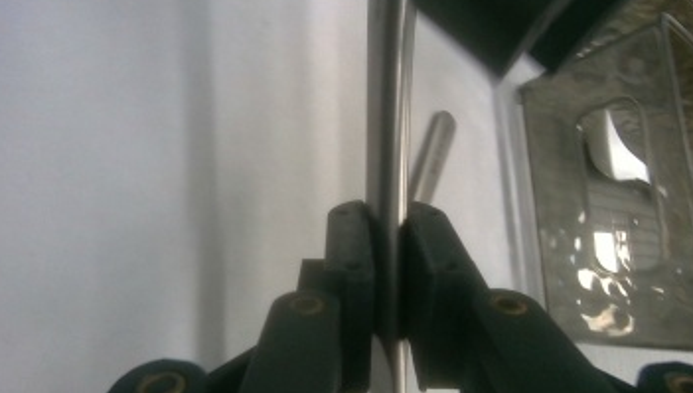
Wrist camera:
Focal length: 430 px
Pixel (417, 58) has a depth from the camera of 208 mm.
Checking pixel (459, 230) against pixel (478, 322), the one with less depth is pixel (478, 322).
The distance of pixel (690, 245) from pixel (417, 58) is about 143 mm.
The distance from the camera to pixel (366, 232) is 84 mm.
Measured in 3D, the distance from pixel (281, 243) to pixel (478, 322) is 94 mm.
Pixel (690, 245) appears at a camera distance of 177 mm.
